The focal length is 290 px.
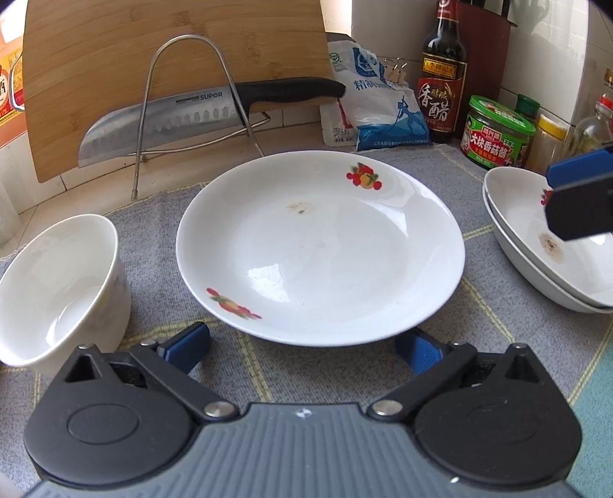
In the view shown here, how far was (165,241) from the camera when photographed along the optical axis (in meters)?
0.21

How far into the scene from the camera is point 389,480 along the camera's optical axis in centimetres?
3.8

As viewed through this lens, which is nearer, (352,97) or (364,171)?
(364,171)

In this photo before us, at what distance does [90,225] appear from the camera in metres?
0.14

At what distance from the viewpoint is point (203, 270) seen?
156 mm

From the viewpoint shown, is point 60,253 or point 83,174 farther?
point 83,174

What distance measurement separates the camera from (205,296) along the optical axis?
0.423 ft

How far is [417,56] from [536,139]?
0.24 m

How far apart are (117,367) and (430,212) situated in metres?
0.20

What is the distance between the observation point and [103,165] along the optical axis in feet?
1.00

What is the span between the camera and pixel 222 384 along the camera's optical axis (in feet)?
0.43

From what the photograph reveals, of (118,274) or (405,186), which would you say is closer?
(118,274)

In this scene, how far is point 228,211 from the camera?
0.20 meters

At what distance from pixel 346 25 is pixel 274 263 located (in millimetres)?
376

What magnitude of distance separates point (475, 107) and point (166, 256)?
1.261 ft

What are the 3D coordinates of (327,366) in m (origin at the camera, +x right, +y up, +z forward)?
(0.012, -0.056, 0.140)

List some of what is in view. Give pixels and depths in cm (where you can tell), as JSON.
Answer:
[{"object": "white bowl", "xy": [58, 284]}, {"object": "white plate", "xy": [322, 249], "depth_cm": 19.2}]

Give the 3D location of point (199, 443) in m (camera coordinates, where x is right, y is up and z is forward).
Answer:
(-0.021, -0.038, 0.047)
